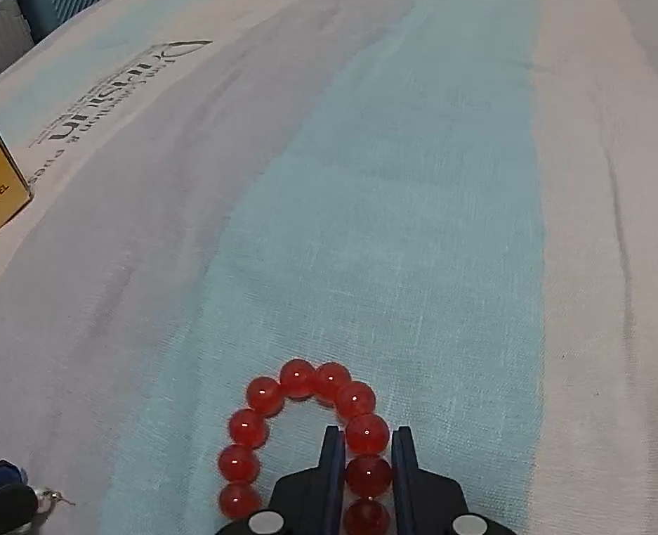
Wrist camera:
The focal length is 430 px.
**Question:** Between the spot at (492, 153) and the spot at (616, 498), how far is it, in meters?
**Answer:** 0.199 metres

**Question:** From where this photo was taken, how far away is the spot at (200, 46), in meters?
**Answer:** 0.406 metres

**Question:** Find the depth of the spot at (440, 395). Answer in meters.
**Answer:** 0.145 metres

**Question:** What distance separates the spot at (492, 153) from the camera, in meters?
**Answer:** 0.242 metres

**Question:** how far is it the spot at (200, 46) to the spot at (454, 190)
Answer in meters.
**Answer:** 0.340 metres

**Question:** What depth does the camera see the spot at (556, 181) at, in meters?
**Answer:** 0.223 metres

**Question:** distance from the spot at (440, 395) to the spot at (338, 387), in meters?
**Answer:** 0.037 metres

